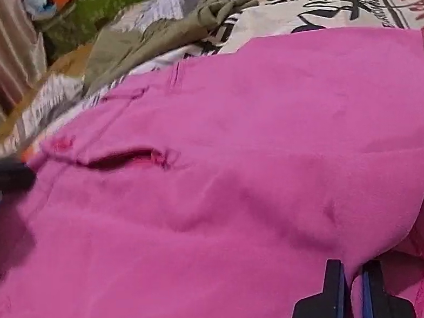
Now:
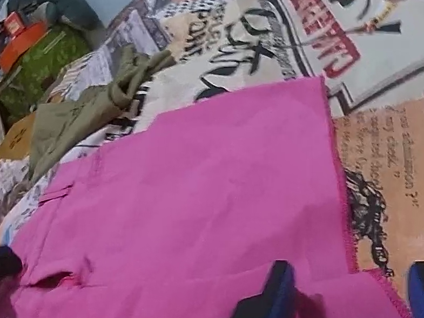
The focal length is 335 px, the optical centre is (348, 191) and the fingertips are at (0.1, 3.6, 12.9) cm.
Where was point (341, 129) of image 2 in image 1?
out of view
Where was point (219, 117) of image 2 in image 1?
[318, 47]
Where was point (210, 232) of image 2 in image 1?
[312, 136]
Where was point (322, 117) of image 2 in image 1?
out of view
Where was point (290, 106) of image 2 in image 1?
[393, 48]
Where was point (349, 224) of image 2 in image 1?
out of view
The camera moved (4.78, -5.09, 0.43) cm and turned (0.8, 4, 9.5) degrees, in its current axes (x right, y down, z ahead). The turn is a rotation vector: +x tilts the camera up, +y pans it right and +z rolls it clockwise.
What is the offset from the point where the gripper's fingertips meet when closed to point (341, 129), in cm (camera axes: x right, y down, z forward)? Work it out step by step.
Same point in image 1: out of view, so can't triangulate
Depth: about 25.8 cm
Right of the camera = (x - centre x) * depth / focal length = (341 - 348) * 25.8 / 335 = -0.5 cm
Down from the camera = (y - centre y) * depth / focal length = (129 - 191) * 25.8 / 335 = -4.8 cm
From the fingertips = (right, down, depth) - fingertips = (-0.5, -4.8, 25.8) - (0.1, 3.6, 12.9) = (-0.6, -8.4, 12.9) cm
If I closed now, would that point be between the fingertips? no
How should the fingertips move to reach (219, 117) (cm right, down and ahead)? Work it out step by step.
Same point in image 1: (318, 47)
Lens distortion: too large to triangulate
Depth: about 27.0 cm
Right of the camera: about -11.2 cm
Down from the camera: about -6.4 cm
From the fingertips = (right, down, depth) - fingertips = (-11.2, -6.4, 27.0) - (0.1, 3.6, 12.9) = (-11.3, -10.0, 14.1) cm
If I closed now, would that point be between the fingertips? no
